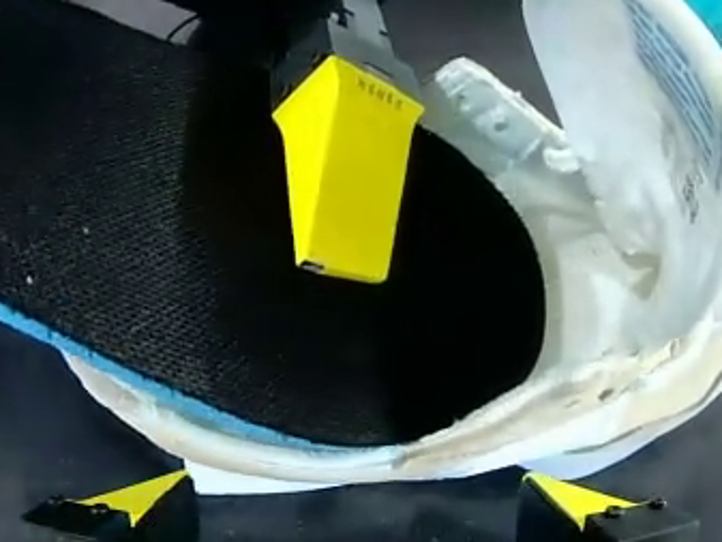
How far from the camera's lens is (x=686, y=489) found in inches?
6.20

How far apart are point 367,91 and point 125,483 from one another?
19.2cm

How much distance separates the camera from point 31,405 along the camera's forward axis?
0.613 ft

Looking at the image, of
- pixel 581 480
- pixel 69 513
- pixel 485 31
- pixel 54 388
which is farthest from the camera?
pixel 485 31

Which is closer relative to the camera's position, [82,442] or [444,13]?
[82,442]

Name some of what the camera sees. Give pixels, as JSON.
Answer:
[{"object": "tongue label", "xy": [665, 56]}]

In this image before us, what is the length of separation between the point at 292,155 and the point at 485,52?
266 mm

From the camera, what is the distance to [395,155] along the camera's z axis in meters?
0.088

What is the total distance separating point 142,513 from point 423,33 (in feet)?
1.092

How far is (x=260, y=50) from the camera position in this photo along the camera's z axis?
0.114 m

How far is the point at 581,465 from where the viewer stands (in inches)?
6.25

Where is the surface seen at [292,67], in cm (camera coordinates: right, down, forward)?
(-1.4, -4.3, 8.8)

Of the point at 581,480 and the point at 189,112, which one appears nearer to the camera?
the point at 189,112

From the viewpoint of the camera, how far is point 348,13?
0.090m

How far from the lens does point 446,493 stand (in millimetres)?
167

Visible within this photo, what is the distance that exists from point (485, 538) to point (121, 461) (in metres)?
0.168

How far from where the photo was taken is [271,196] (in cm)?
8.7

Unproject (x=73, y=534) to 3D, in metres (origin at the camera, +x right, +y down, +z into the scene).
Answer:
(-0.050, 0.044, 0.056)
